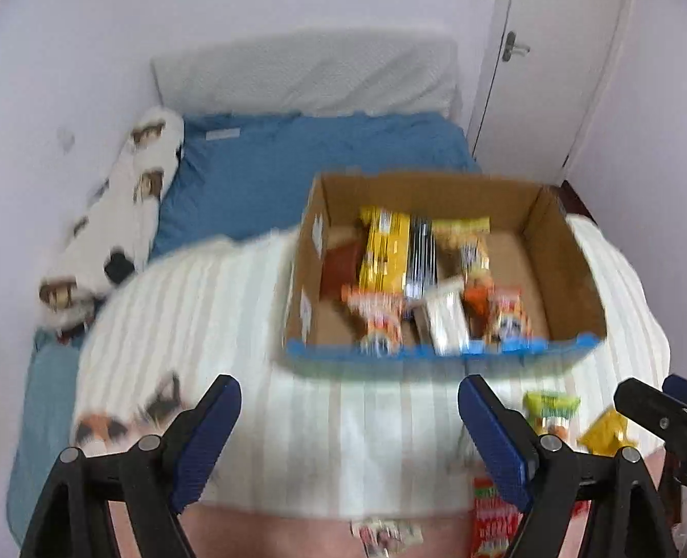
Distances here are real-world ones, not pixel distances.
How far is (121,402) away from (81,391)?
0.10 m

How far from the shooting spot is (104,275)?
701 millimetres

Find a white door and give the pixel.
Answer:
(560, 45)

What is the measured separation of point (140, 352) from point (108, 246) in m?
0.64

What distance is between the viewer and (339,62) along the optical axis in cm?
121.5

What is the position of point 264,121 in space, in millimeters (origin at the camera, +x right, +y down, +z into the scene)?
(-375, -750, 1335)

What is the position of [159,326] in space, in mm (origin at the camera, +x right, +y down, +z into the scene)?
(-247, 62, 367)

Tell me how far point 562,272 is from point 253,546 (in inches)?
19.30

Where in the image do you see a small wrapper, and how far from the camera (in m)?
(384, 539), 0.240 m

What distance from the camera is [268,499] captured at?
0.26m

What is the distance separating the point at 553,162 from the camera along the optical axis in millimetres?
1713

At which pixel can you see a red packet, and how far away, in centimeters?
[491,527], 23.1 centimeters

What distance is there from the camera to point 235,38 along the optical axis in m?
1.08

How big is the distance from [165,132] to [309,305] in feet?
3.93

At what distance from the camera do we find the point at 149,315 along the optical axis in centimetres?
37.8

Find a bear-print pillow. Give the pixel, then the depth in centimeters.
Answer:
[124, 219], 85.4 centimeters

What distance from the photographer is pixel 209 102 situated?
1.30 metres

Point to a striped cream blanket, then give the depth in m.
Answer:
(202, 331), 0.361 m

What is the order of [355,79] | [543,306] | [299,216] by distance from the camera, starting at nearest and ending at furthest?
[543,306] < [299,216] < [355,79]

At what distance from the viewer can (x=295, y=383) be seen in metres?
0.34

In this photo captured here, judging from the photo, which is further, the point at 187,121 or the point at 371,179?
the point at 187,121

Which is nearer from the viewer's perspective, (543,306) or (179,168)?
(543,306)

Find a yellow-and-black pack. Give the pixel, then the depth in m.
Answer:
(387, 258), 0.395 m
